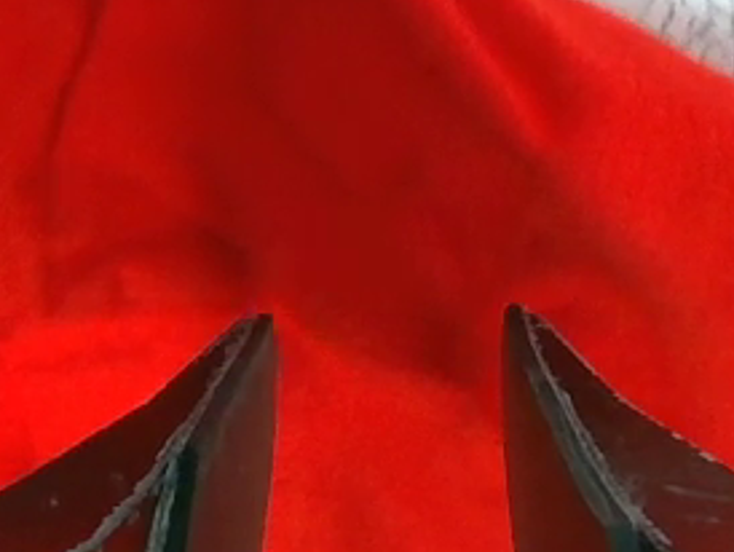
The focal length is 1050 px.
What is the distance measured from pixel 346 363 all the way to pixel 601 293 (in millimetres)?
41

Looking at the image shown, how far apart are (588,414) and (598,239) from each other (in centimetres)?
5.1

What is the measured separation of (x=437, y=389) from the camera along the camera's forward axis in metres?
0.169

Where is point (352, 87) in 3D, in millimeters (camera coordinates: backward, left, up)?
(-141, 2, 26)

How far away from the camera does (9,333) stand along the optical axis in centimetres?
15.9

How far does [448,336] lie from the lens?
0.163 metres

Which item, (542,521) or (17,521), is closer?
(17,521)

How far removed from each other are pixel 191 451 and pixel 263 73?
0.063 m

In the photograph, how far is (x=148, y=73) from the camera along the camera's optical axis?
143mm

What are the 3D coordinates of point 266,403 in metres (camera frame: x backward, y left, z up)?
(-0.137, 0.013, -0.016)

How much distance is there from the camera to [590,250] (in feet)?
0.496

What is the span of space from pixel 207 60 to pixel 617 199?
0.196 ft

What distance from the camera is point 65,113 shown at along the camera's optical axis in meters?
0.144

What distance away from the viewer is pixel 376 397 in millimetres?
170

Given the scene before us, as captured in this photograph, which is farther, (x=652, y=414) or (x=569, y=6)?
(x=652, y=414)

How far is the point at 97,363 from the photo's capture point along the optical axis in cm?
16.3

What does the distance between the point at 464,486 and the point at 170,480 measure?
9.8 centimetres

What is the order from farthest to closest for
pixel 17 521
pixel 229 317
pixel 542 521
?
pixel 229 317, pixel 542 521, pixel 17 521

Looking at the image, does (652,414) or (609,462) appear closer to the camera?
(609,462)

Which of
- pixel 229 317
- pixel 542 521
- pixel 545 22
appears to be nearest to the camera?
pixel 542 521

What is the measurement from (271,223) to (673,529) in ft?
0.292

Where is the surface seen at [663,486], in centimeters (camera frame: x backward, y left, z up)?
(-8.7, -2.4, -1.7)

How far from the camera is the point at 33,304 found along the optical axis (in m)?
0.156
